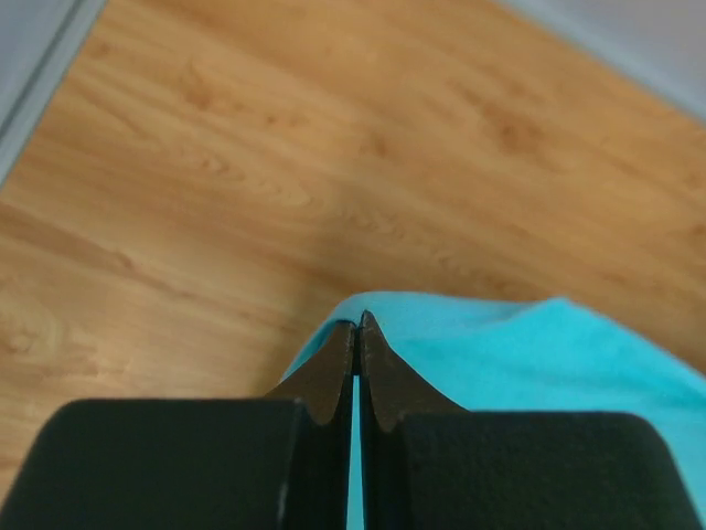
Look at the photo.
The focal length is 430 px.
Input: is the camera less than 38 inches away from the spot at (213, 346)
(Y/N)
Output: Y
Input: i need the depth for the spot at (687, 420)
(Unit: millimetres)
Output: 486
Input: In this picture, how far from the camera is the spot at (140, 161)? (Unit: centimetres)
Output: 38.9
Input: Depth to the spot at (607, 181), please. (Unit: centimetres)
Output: 53.1
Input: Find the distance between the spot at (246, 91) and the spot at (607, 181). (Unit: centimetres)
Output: 43.8
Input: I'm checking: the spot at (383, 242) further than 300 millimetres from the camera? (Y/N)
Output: Y
